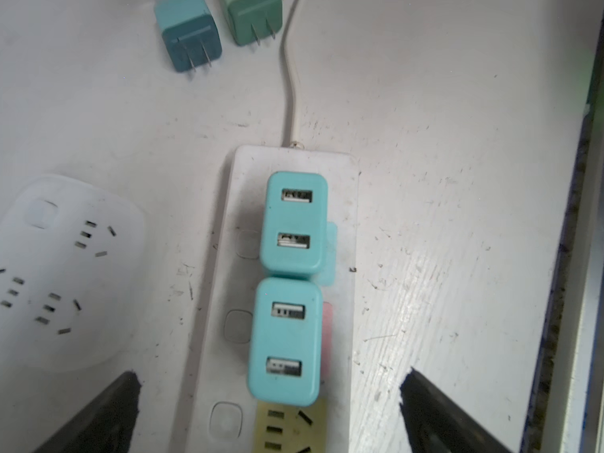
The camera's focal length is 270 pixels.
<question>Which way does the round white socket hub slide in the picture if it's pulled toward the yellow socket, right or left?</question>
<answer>right</answer>
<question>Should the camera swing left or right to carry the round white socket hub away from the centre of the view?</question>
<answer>right</answer>
